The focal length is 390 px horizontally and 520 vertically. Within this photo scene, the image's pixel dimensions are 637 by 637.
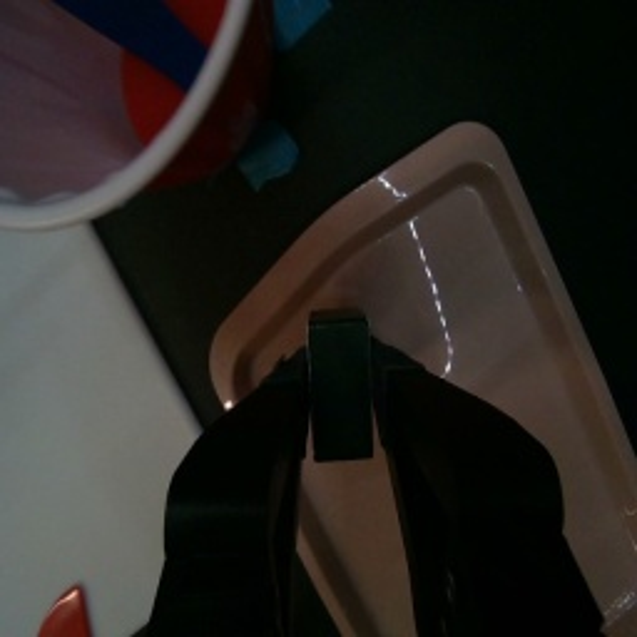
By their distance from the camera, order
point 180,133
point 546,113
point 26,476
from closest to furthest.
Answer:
1. point 180,133
2. point 546,113
3. point 26,476

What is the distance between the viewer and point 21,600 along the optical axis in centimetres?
20.2

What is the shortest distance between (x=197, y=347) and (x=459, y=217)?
0.128 meters

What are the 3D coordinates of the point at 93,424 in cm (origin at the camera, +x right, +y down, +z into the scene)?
(-11.2, 3.9, 19.1)

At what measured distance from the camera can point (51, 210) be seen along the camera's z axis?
0.283ft

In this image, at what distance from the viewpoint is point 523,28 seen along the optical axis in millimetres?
164

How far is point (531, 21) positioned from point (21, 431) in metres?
0.277

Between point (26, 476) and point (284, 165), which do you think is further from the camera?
point (26, 476)

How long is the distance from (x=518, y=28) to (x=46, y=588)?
304 mm

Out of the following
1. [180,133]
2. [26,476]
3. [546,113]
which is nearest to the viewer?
[180,133]

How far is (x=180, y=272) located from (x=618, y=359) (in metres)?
0.204

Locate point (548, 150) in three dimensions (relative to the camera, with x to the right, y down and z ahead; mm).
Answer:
(100, -55, 169)

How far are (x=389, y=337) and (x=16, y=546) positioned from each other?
0.678 feet

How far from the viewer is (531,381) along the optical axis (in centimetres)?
17.8

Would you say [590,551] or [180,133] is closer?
[180,133]

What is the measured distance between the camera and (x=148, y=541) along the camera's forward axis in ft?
0.643

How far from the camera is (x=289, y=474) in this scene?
0.104m

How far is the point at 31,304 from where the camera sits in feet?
0.608

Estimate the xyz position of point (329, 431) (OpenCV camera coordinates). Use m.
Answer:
(0.003, 0.029, 0.136)

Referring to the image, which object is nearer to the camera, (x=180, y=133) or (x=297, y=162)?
(x=180, y=133)

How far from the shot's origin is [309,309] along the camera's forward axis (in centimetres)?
17.9

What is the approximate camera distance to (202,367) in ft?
0.610

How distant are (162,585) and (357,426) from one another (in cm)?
7.9
